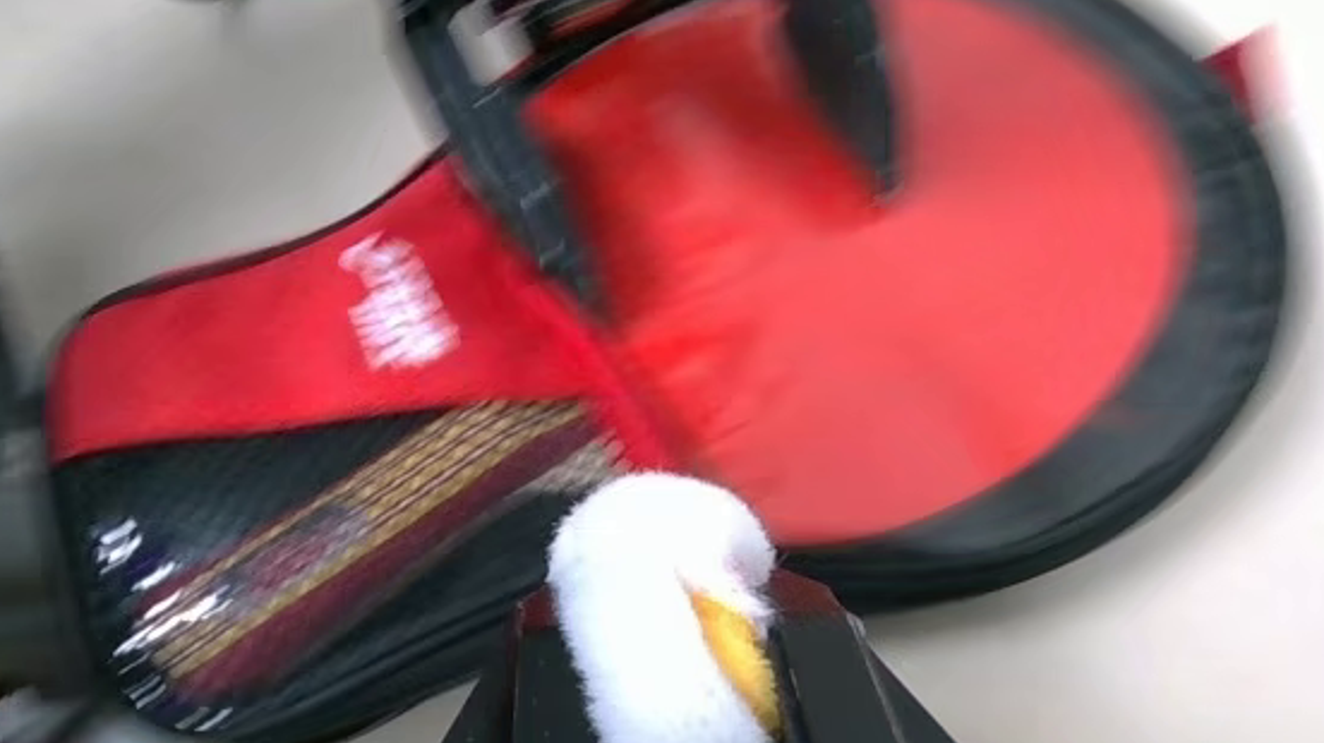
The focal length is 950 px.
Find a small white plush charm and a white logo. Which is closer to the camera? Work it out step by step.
Small white plush charm: pixel (660, 557), depth ≈ 7.8 cm
White logo: pixel (404, 329), depth ≈ 22.3 cm
Depths: 7.8 < 22.3
Answer: small white plush charm
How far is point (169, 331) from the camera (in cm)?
23.1
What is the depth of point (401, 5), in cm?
20.3
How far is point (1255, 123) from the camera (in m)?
0.225
